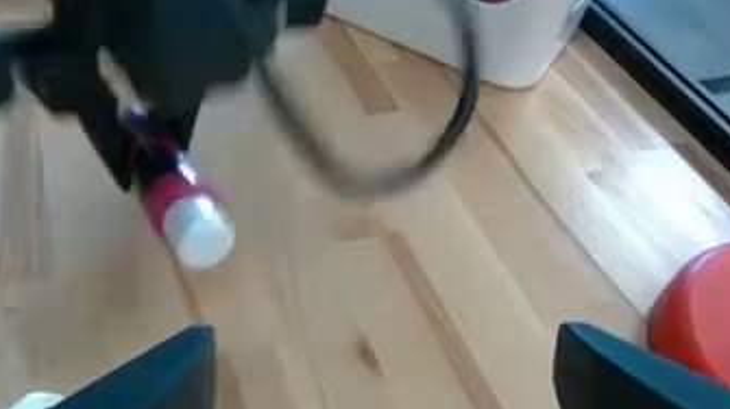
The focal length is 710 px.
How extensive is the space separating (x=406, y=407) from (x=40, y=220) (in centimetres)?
21.0

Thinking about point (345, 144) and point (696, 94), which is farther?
point (696, 94)

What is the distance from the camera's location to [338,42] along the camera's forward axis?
511 millimetres

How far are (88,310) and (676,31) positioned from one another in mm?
2366

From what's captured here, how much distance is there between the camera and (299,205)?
39.2 centimetres

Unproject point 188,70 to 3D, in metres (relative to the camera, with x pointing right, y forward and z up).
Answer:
(-0.062, 0.248, 0.047)

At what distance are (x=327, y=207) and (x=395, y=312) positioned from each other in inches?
3.02

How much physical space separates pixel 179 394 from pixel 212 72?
0.19 meters

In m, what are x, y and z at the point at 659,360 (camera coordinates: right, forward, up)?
(0.038, 0.092, -0.020)

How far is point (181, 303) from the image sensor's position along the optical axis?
1.100ft

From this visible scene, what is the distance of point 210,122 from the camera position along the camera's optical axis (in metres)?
0.43

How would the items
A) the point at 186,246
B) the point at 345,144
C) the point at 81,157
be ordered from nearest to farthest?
the point at 186,246, the point at 81,157, the point at 345,144

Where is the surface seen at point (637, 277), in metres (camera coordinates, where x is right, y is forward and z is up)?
(0.146, 0.385, -0.040)

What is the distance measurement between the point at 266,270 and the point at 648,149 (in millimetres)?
266

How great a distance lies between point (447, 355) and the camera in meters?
0.33

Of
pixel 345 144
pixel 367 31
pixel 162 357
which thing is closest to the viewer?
pixel 162 357

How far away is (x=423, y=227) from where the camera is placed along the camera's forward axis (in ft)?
1.28

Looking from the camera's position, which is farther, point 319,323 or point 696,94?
point 696,94

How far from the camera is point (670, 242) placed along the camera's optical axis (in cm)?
40.8

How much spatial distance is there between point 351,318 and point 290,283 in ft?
0.12

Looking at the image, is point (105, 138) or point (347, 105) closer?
point (105, 138)

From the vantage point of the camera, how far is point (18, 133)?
404 millimetres

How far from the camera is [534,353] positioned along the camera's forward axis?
1.120ft
